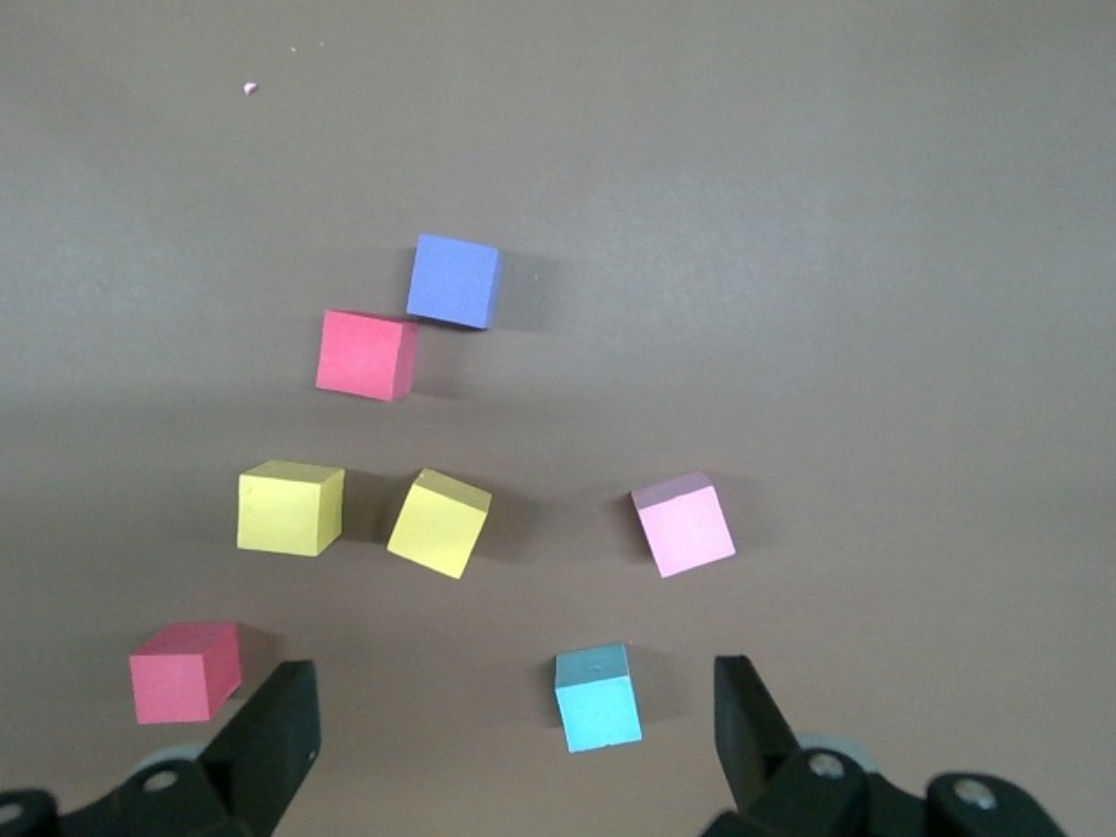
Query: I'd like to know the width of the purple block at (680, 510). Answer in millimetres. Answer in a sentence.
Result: The width of the purple block at (680, 510) is 61 millimetres.
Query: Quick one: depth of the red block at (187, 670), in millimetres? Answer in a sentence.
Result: The red block at (187, 670) is at a depth of 541 millimetres.
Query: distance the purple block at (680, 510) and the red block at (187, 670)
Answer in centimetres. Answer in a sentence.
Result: From the purple block at (680, 510) to the red block at (187, 670) it is 41.7 centimetres.
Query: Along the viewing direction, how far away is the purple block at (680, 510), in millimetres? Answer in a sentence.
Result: From where the picture was taken, the purple block at (680, 510) is about 527 millimetres away.
